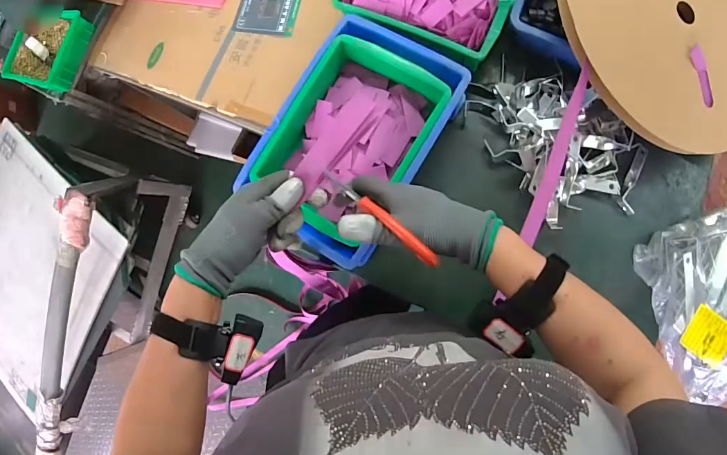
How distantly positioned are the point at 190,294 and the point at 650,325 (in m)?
0.618

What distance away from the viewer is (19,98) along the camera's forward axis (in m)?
1.368

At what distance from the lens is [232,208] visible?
37.2 cm

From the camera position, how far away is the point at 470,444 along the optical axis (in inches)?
7.81

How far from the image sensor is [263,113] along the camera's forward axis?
0.666 m

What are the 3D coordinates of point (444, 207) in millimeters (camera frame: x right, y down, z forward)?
(72, -18, 375)

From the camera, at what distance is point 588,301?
0.318 m

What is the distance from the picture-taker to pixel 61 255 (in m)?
0.549

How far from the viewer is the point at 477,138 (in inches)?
23.24

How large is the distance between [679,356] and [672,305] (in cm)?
7.6

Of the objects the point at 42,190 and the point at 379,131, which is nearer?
the point at 379,131

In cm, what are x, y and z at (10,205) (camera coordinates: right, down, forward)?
(-83.7, -4.8, 75.4)

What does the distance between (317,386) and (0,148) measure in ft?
3.501

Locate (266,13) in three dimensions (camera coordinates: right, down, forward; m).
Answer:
(-0.170, -0.384, 0.678)

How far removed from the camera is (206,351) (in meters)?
0.361

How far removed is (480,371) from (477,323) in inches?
5.42

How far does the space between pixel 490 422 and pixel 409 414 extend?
0.047 m

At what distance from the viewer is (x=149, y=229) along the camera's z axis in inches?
49.21

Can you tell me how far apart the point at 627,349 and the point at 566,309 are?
0.220ft
